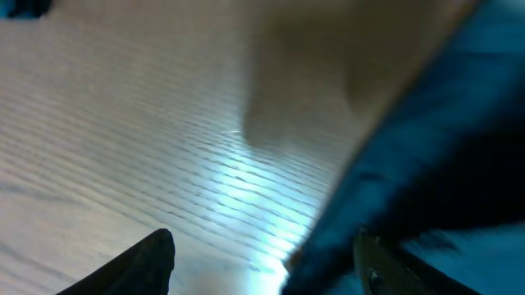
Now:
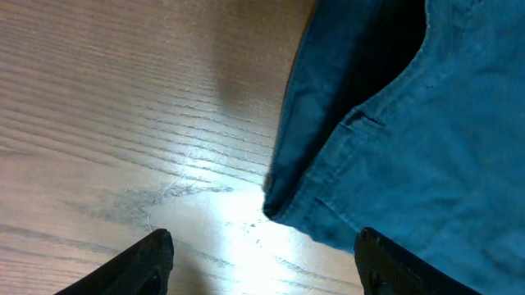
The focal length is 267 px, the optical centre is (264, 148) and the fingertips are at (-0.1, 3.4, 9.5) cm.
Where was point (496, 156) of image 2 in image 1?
out of view
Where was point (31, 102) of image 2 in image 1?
[79, 152]
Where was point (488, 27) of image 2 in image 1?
out of view
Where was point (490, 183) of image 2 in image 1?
out of view
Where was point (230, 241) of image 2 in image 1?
out of view
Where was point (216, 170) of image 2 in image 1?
[256, 247]
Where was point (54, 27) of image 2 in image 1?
[110, 82]
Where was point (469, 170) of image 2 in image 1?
out of view
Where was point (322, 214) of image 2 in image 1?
out of view
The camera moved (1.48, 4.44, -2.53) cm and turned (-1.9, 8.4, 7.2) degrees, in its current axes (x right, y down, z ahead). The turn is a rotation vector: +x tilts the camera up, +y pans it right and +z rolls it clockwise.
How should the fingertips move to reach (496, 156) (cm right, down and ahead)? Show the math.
In image 1: out of view, so can't triangulate
Depth ≈ 21.1 cm
Right of the camera ≈ 18.6 cm
Down from the camera ≈ 0.7 cm
Offset = (right, down, depth) - fingertips = (18.6, 0.7, 21.1) - (-0.1, 3.4, 9.5) = (18.7, -2.7, 11.6) cm
Is that point where the fingertips would close? no
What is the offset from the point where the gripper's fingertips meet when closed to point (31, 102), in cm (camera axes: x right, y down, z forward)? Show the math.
In image 1: (79, 152)
Lens distortion: small
With the camera's turn undone = (79, 152) rotated by (1.9, -8.4, -7.2) degrees = (16, 172)
Shift in y = 172 - 102 = 70 px
Pixels from centre = 172 - 148 = 24 px
Depth = (focal length × move down - pixels from centre × move ahead) / shift = (267 × 4.44 - 24 × (-2.53)) / 70 = (1185.48 - (-60.72)) / 70 = 1246.2 / 70 = 17.8 cm
Right of the camera ≈ -15.7 cm
Down from the camera ≈ -3.1 cm
Offset = (right, down, depth) - fingertips = (-15.7, -3.1, 17.8) - (-0.1, 3.4, 9.5) = (-15.6, -6.5, 8.3) cm
Is that point where the fingertips would close? no
